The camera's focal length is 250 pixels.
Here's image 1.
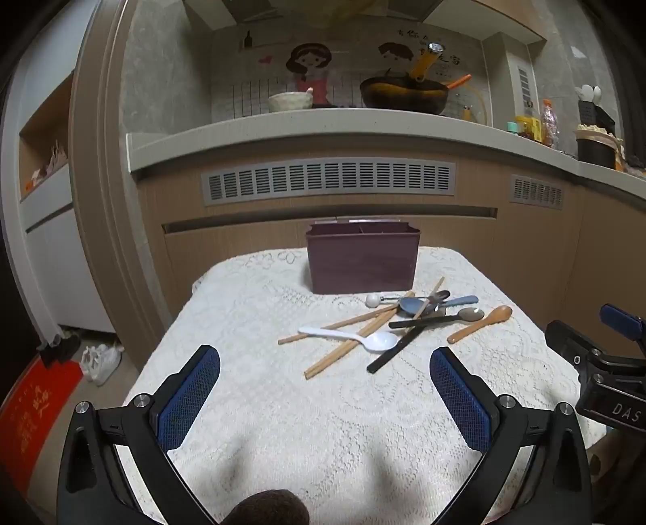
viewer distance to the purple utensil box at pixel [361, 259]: 0.390 m
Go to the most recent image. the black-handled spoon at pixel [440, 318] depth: 0.319 m
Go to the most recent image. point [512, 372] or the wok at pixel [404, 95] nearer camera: point [512, 372]
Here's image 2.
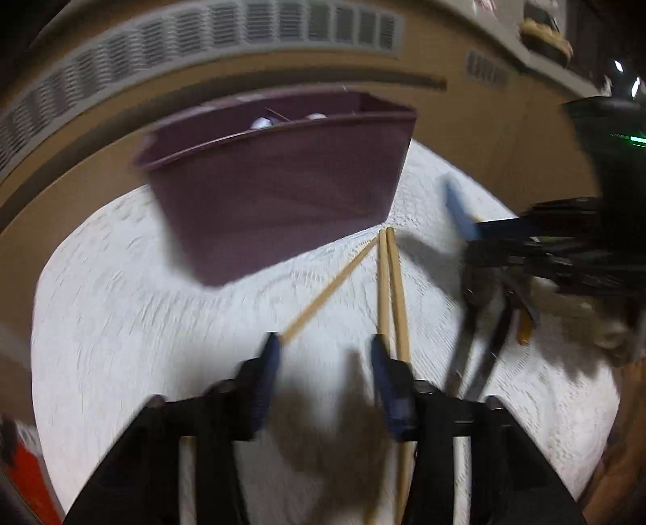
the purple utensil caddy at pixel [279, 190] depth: 0.138 m
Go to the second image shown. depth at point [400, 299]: 0.172 m
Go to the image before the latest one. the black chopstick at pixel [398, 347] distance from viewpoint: 0.290 m
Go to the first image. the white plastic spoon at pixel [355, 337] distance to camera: 0.306 m
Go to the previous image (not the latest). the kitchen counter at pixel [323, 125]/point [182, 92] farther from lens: point [182, 92]
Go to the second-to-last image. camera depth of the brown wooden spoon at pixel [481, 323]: 0.308 m
